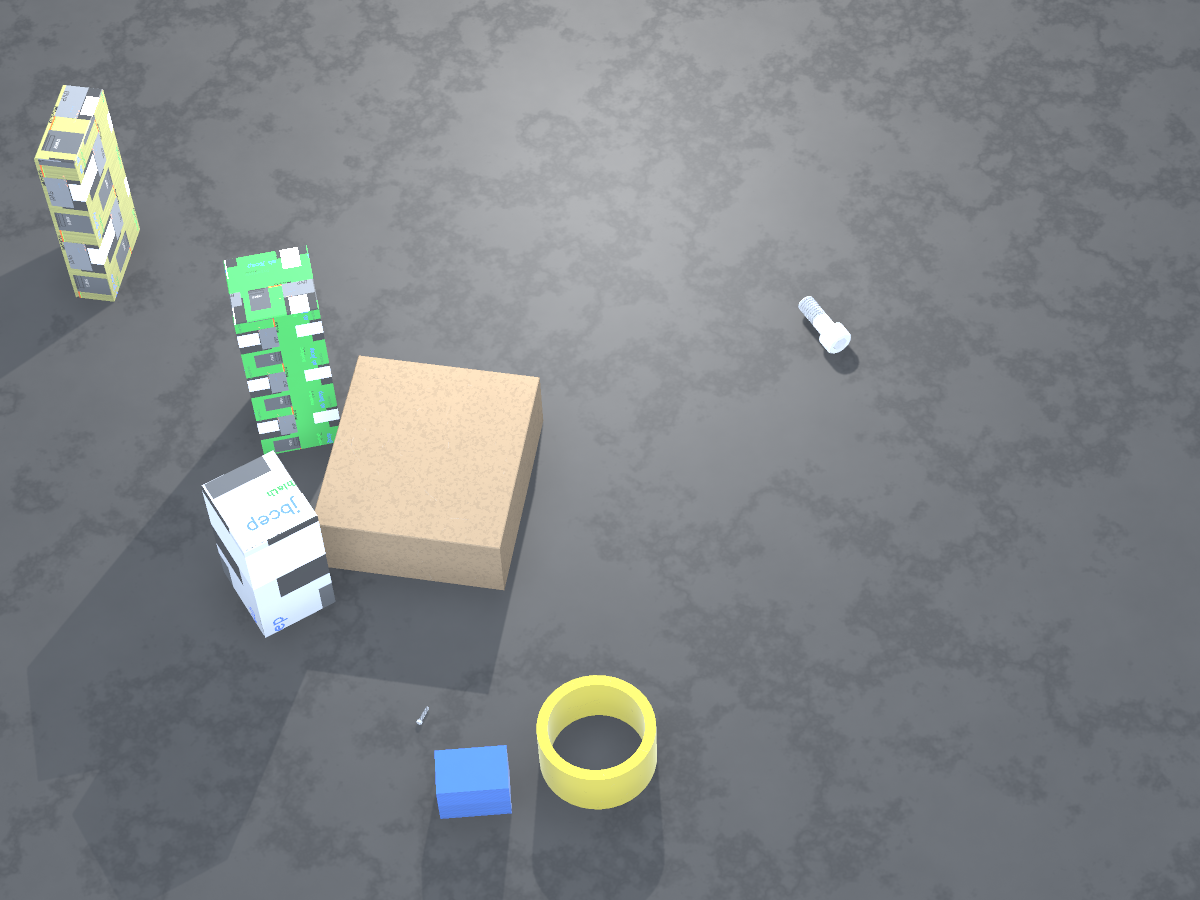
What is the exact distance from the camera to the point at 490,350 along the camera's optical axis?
2.360 metres

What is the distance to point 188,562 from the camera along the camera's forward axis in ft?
7.349

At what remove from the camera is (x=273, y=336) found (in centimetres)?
217.3

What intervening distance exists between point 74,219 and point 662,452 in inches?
21.54

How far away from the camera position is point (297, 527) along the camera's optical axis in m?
2.105

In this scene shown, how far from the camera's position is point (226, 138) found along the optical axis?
2.515m

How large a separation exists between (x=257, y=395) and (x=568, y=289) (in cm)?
32.2

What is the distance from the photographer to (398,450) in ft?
7.288

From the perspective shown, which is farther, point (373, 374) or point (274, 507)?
point (373, 374)

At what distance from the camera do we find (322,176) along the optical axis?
2.484 m

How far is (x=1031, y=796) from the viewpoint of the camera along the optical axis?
2.089 metres

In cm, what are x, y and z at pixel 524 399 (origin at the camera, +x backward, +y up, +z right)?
(-224.8, 4.2, -6.3)

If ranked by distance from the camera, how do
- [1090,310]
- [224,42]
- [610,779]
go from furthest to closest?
[224,42] > [1090,310] > [610,779]

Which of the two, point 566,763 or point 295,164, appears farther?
point 295,164

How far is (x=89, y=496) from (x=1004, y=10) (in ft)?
3.255

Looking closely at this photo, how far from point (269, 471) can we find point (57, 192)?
1.137 ft

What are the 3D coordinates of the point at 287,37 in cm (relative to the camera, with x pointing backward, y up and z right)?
(-258.9, 39.9, -30.2)

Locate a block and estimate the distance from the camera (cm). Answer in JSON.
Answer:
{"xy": [472, 782], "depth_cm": 206.4}
